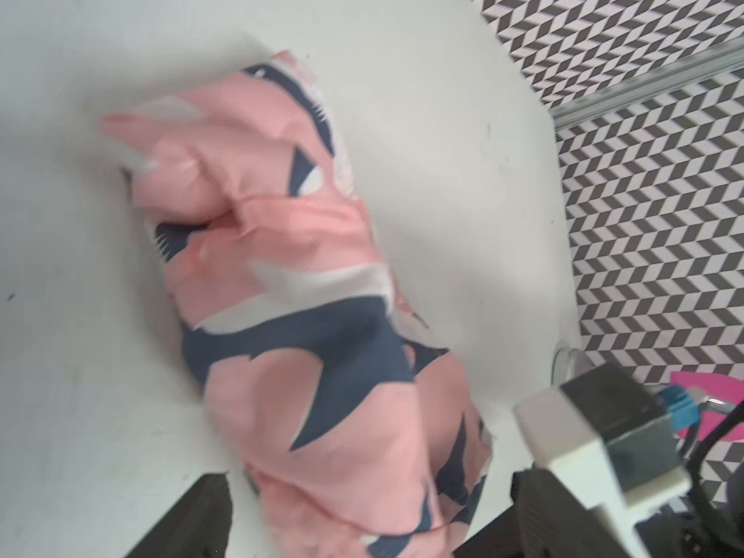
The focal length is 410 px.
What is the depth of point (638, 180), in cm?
71.2
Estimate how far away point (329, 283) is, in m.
0.144
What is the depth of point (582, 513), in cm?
7.4
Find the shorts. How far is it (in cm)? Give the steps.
Location: (305, 361)
Edges: (202, 392), (399, 291)
Size in pixels = sqrt((399 - 202)**2 + (392 - 291)**2) = 221 px
True size ~ 7.9 cm
Depth = focal length * true size / size in pixels = 410 * 7.9 / 221 = 14.7 cm
